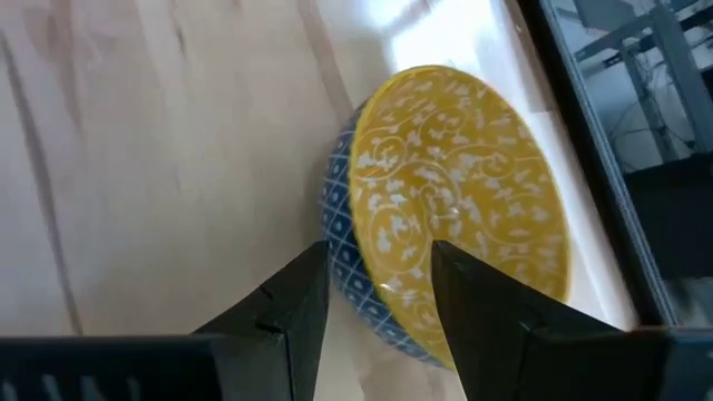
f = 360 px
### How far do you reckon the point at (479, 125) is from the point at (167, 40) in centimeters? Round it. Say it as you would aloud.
fourteen centimetres

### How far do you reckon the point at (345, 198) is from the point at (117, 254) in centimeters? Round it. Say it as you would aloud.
eight centimetres

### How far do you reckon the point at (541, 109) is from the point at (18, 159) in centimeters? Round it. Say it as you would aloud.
thirty-two centimetres

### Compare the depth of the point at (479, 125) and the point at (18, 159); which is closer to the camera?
the point at (18, 159)

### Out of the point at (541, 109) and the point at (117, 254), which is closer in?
the point at (117, 254)

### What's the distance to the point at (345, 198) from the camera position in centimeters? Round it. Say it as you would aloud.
eleven centimetres

